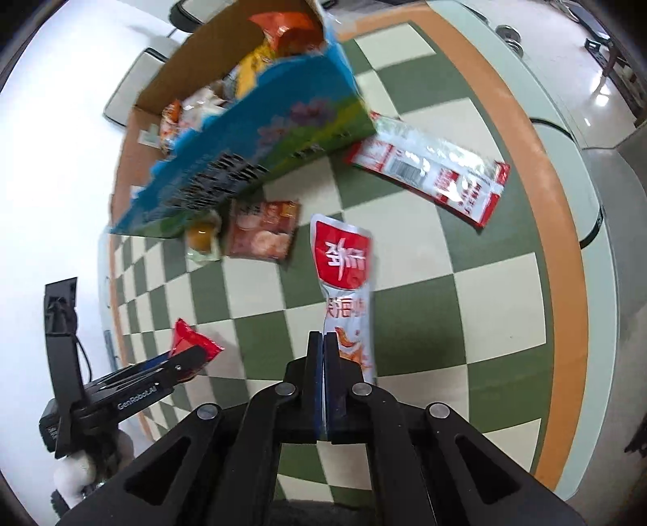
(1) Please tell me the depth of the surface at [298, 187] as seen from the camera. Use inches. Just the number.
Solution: 9.1
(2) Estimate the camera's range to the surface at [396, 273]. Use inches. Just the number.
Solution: 7.5
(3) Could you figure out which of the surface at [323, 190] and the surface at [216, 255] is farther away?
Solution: surface at [216, 255]
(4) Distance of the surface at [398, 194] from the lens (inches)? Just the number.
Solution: 7.5
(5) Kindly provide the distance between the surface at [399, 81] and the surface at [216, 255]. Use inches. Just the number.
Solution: 11.1
